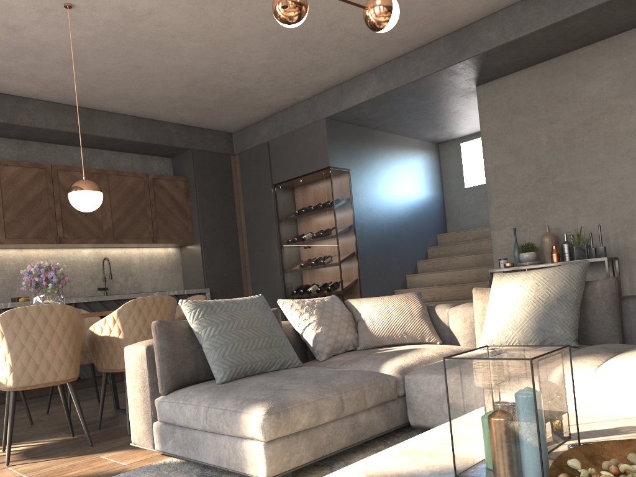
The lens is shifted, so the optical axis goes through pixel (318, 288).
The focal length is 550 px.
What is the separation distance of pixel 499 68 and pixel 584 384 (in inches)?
165

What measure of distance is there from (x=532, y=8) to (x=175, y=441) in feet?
14.5

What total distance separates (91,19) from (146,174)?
253 centimetres

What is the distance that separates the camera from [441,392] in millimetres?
2457

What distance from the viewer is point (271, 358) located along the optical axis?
2709 millimetres

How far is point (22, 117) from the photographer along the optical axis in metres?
5.60

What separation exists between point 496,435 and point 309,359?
7.63 feet

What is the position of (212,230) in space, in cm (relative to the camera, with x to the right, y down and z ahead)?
(-137, -76, 713)

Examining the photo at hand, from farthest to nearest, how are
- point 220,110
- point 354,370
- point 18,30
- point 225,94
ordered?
point 220,110
point 225,94
point 18,30
point 354,370

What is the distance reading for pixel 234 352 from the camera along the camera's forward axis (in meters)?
2.60

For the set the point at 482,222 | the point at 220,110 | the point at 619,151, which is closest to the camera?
the point at 619,151

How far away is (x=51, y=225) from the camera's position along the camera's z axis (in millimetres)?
5858

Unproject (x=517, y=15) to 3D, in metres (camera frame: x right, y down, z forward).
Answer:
(1.70, -2.33, 4.67)

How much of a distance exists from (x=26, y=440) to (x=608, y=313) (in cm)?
349

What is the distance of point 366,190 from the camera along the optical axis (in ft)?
22.1

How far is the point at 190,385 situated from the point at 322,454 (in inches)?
31.8

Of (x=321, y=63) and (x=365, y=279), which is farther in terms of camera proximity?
(x=365, y=279)

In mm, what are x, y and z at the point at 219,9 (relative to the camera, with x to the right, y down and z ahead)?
(-775, -2203, 4319)

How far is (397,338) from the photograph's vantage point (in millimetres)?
3313

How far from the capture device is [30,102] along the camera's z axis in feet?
18.6

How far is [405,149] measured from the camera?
7.40m

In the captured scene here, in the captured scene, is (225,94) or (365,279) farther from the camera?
(365,279)

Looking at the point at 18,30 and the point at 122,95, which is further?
the point at 122,95
